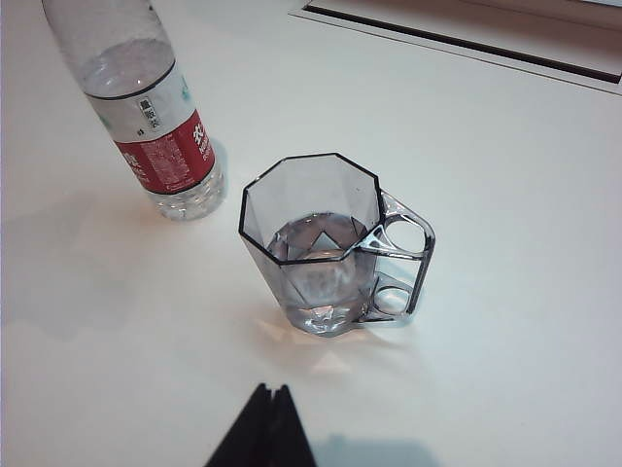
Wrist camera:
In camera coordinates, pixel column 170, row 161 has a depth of 32.0 centimeters.
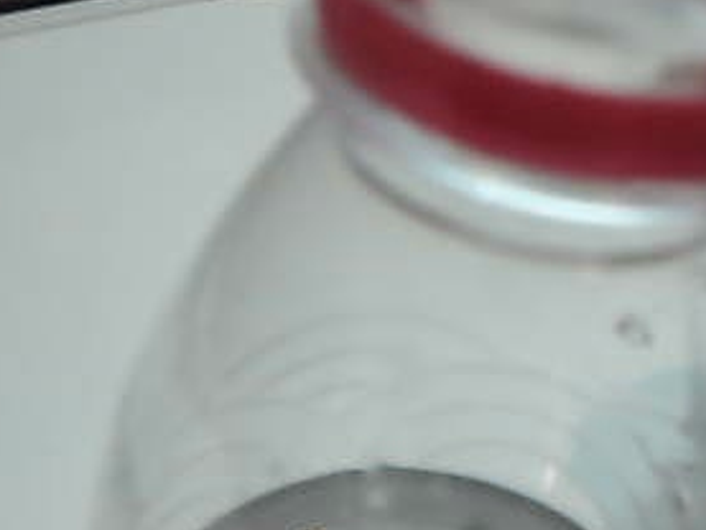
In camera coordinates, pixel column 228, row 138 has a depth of 42.9 centimeters.
